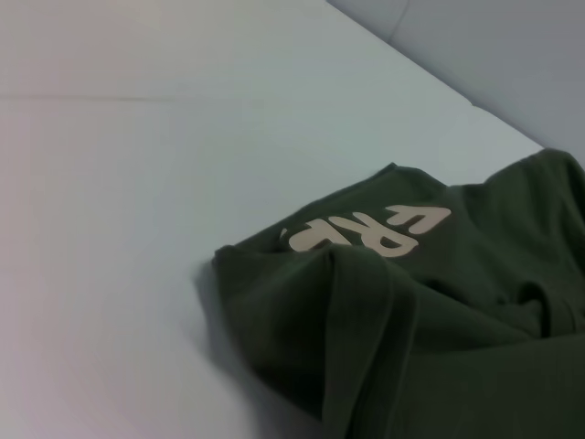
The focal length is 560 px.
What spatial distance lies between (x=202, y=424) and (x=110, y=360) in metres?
0.044

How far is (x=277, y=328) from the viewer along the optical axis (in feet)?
0.746

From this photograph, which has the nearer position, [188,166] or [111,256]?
[111,256]

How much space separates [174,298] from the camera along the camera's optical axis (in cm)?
25.7

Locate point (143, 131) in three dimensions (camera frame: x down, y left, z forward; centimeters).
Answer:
(-6.1, 9.5, 37.0)

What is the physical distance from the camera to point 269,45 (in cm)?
64.1

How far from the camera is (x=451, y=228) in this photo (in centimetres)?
33.3

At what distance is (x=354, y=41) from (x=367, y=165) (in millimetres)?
433

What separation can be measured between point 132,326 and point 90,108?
0.187 metres

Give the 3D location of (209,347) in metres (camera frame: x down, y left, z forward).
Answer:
(0.054, 0.033, 0.242)

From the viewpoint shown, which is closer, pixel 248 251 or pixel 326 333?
pixel 326 333

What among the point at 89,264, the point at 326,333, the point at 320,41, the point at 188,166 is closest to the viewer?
the point at 326,333

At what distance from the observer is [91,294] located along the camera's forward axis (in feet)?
0.788

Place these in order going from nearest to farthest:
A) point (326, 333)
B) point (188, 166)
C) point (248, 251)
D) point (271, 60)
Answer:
point (326, 333) → point (248, 251) → point (188, 166) → point (271, 60)

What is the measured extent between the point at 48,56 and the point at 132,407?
292 mm

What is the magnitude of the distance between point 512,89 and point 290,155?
525 millimetres

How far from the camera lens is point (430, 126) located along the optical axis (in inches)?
25.54

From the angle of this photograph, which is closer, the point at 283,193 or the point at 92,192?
the point at 92,192

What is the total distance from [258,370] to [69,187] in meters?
0.140

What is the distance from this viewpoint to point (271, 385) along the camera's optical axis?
23.7 centimetres

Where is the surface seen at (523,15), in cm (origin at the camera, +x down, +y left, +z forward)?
(-29.4, -33.3, 79.1)

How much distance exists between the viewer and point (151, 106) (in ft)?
1.321

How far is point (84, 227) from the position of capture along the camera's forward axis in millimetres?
272
